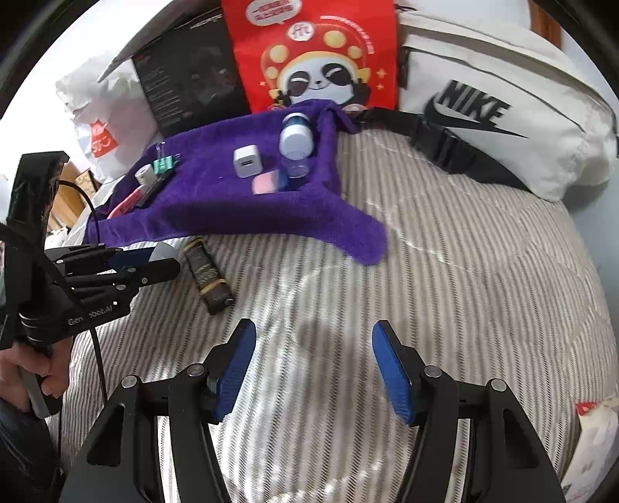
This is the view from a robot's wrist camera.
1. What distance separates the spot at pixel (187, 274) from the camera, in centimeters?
18.9
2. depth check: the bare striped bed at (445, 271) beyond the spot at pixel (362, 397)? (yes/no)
Yes
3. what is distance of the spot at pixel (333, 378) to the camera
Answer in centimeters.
12.8
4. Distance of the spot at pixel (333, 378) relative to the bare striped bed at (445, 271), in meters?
0.110
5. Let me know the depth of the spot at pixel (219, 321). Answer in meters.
0.159
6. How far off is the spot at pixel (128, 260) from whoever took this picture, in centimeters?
16.0
